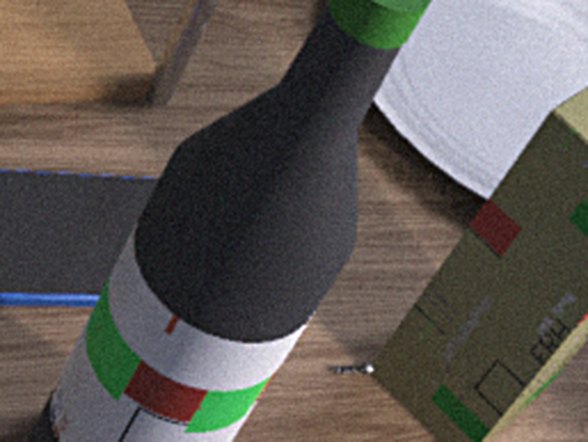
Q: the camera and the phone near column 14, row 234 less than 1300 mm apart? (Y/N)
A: Y.
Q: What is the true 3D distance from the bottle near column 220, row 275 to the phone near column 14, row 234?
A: 231 mm.
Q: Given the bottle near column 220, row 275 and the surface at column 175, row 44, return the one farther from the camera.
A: The surface at column 175, row 44.
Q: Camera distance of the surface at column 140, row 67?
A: 917 mm.
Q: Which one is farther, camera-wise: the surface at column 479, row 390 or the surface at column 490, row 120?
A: The surface at column 490, row 120.
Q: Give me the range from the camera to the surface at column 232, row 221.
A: 601 mm.
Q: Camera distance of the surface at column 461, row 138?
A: 995 mm.
